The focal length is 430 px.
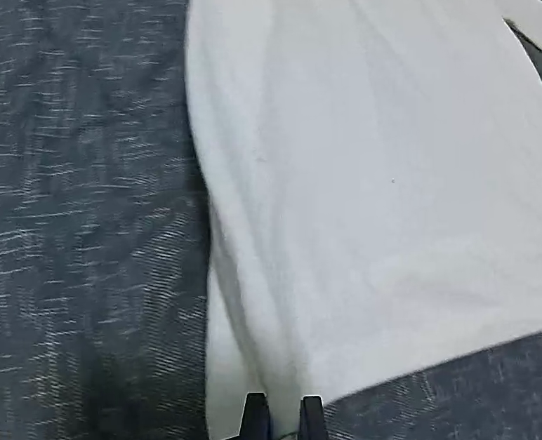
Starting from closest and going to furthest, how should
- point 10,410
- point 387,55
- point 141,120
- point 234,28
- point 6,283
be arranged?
point 10,410 < point 6,283 < point 141,120 < point 234,28 < point 387,55

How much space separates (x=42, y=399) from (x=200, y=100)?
159 mm

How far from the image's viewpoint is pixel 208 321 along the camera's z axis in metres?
0.171

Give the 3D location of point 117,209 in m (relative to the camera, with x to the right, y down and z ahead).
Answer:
(-0.067, -0.006, 0.183)

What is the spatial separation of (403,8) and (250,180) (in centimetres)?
25.2

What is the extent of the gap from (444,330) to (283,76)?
16.7cm

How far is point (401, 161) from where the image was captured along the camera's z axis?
247 millimetres

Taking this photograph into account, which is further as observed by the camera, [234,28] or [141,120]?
[234,28]

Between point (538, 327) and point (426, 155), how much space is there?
13.0 centimetres

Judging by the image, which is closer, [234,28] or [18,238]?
[18,238]

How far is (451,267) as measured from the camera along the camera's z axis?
22.2cm

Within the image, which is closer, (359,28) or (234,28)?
(234,28)

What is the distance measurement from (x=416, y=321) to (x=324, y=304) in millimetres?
51

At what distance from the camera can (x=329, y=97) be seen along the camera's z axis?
0.252 meters

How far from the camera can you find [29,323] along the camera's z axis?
5.74 inches

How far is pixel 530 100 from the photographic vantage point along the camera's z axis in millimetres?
358

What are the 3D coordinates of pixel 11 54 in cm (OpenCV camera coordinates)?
(-14.0, -9.7, 19.6)

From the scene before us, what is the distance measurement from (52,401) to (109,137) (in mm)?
123

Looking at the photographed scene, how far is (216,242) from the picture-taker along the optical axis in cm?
18.5

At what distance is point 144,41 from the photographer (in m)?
0.231

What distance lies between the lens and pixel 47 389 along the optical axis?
136mm

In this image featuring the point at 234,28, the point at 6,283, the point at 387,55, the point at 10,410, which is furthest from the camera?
the point at 387,55

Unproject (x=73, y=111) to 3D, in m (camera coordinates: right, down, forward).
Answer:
(-0.098, -0.058, 0.198)
